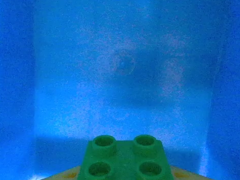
distance the bare compartment floor located at (126, 74) and the spot at (165, 66)
1: 2.7 centimetres 2: 4.1 centimetres
1: 2.7 centimetres
depth from camera for the spot at (153, 91)
1: 7.0 centimetres 2: 13.8 centimetres 3: 1.8 centimetres 4: 3.6 centimetres
2: 13.8 centimetres
What depth would a depth sensor at the camera report for the bare compartment floor located at (126, 74)?
1: 13.8 centimetres 2: 21.6 centimetres
1: 13.8 centimetres
How much distance separates the camera from the spot at (44, 141)?
1: 15.1 centimetres 2: 70.0 centimetres 3: 32.5 centimetres 4: 7.0 centimetres
1: 15.1 centimetres
Work out how far the spot at (42, 66) is from the camera's viewpoint.
1: 6.6 centimetres 2: 14.4 centimetres 3: 31.6 centimetres
2: 14.4 centimetres
Estimate the distance between the camera and the spot at (76, 95).
1: 10.0 centimetres 2: 14.4 centimetres
2: 14.4 centimetres
